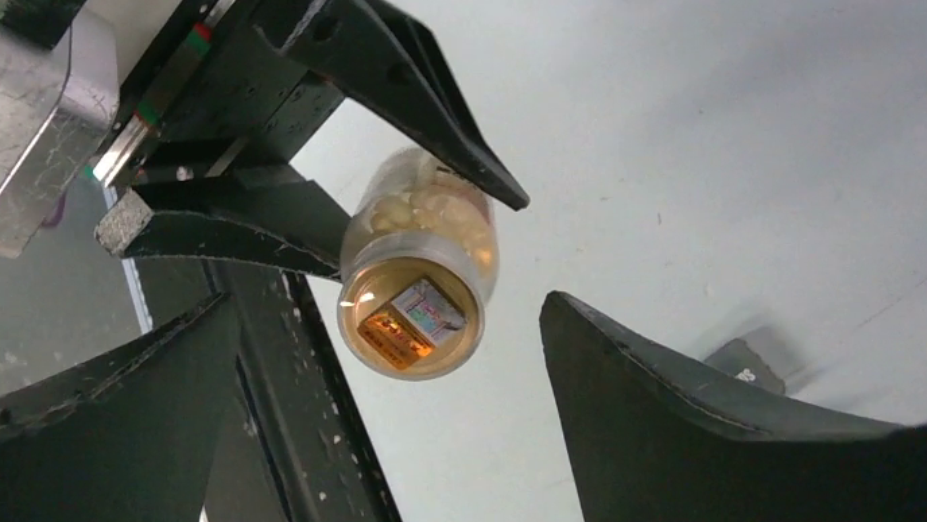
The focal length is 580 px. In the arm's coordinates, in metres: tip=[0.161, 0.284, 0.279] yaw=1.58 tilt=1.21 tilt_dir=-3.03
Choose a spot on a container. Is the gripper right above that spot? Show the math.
Container: pixel (421, 242)
Spot straight below the gripper: (389, 301)
Gap right in the image ≈ 0.008 m
Gap up in the image ≈ 0.016 m
Image right, in the arm's axes = (cos(yaw), sin(yaw)) = (cos(1.58), sin(1.58)) = (-0.009, 1.000)
Image up, in the arm's axes = (-sin(yaw), cos(yaw)) = (-1.000, -0.009)
Move = gap right · image right + gap up · image up = 0.008 · (-0.009, 1.000) + 0.016 · (-1.000, -0.009) = (-0.016, 0.008) m
Target = tip + move = (0.161, 0.284) + (-0.016, 0.008) = (0.145, 0.292) m
Length of the move = √((-0.016)² + 0.008²) = 0.018 m
Lined up (within 0.02 m)? 0.018 < 0.02, so yes
